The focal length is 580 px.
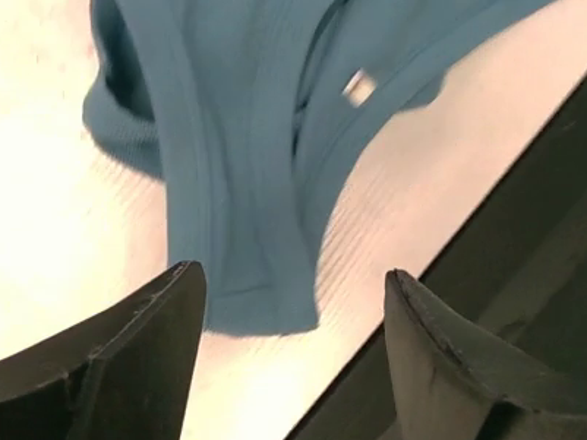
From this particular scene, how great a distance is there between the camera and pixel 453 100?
29.0cm

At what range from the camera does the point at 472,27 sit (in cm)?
26.3

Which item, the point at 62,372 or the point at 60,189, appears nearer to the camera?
the point at 62,372

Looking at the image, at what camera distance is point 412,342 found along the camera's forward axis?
0.106 metres

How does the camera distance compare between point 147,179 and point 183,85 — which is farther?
point 147,179

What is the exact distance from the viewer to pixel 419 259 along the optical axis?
0.299 meters

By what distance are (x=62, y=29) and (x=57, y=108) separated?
0.036 m

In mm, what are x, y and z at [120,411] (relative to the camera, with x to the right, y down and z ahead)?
(-27, 30, 90)

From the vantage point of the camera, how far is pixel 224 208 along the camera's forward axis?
0.816ft

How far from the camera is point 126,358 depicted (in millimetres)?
92

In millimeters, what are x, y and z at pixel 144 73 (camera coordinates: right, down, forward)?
(-59, -58, 229)

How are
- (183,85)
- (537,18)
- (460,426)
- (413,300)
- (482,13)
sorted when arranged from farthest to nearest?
(537,18) > (482,13) > (183,85) > (413,300) > (460,426)

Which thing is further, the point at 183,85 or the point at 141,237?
the point at 141,237

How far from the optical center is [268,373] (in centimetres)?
29.7

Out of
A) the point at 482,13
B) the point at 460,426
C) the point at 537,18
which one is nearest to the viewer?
the point at 460,426

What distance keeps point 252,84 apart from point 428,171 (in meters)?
0.104

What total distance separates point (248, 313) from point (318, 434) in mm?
91

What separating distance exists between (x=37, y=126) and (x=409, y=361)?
0.225 m

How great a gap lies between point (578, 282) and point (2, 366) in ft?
0.990

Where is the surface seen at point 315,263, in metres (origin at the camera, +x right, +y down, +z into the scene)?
(0.011, 0.022, 0.287)

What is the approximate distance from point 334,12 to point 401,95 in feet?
0.165

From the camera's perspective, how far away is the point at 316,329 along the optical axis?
0.297 metres

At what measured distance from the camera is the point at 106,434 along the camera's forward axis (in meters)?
0.084
